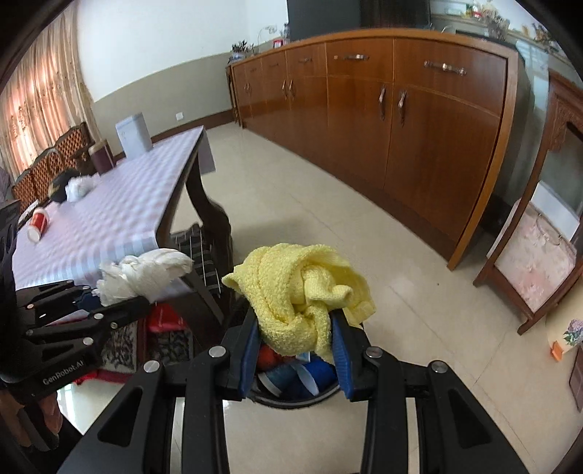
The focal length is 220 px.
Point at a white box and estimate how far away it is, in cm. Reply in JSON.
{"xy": [133, 133], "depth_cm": 43.6}
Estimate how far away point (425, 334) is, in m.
0.529
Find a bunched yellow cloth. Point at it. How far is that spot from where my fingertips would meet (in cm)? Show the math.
Where the fingertips would meet: at (295, 312), depth ≈ 12.9 cm
Bunched yellow cloth: at (299, 292), depth ≈ 10.5 cm
Forward = object depth - fingertip depth = 10.5 - 12.9 = -2.4 cm
Right of the fingertips ≈ 0.1 cm
Down from the fingertips ≈ -1.7 cm
Total distance = sqrt(forward^2 + right^2 + down^2) = sqrt((-2.4)^2 + 0.1^2 + (-1.7)^2) = 2.9 cm
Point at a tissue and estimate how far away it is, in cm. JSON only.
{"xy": [146, 270], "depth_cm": 14.2}
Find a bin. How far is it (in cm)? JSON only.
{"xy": [292, 401], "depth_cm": 26.2}
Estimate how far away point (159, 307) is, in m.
0.524
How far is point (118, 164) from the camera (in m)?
0.495
